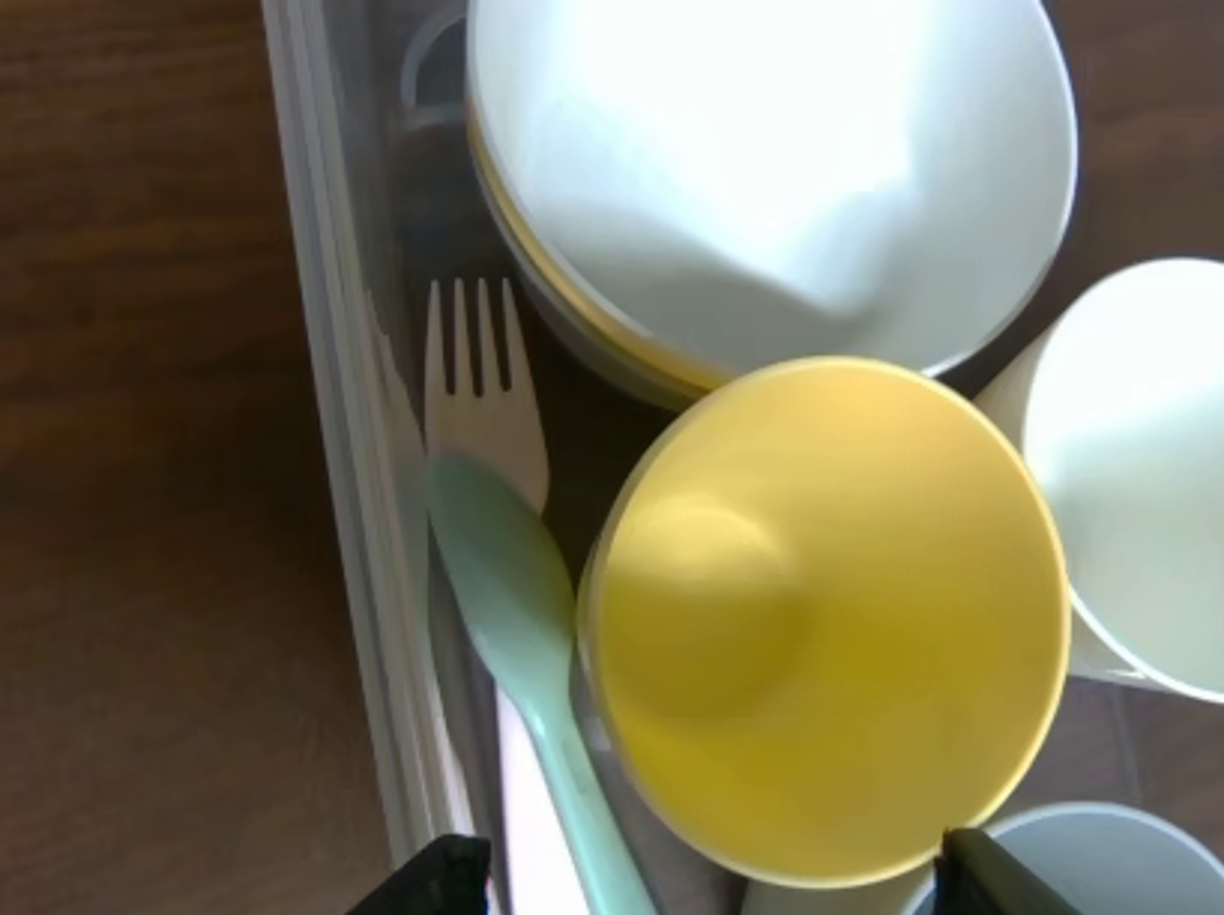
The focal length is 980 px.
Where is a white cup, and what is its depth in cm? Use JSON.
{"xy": [1192, 414], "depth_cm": 19.9}
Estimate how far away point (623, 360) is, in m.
0.185
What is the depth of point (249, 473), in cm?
20.8
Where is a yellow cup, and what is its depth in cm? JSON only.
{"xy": [917, 617], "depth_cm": 16.6}
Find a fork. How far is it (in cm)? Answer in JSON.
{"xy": [480, 414], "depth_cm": 22.2}
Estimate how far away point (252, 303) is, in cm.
21.3
